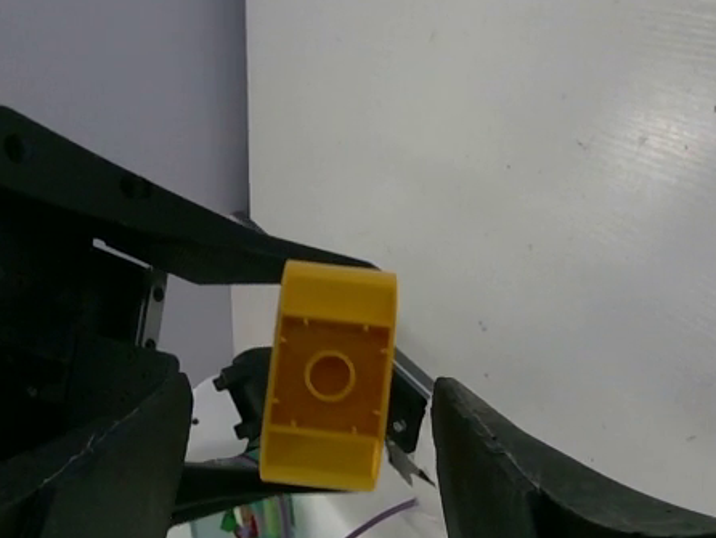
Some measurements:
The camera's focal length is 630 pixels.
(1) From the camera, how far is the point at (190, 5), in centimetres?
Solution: 67.7 cm
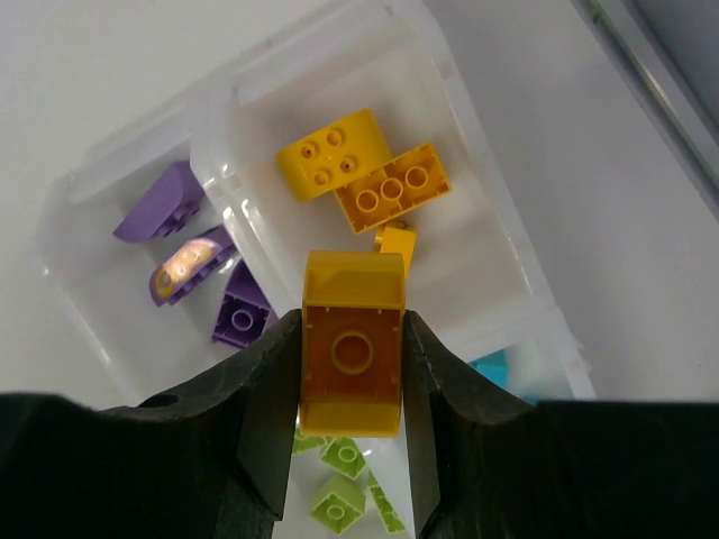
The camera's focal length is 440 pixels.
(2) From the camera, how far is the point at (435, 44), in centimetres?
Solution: 19.0 cm
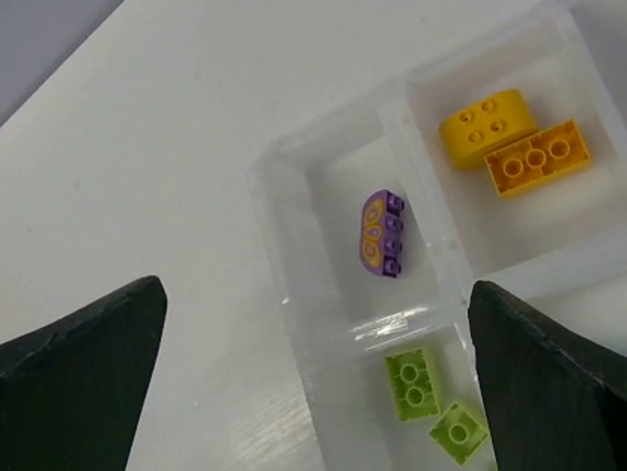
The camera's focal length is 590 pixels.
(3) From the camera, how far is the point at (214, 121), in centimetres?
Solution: 55.4 cm
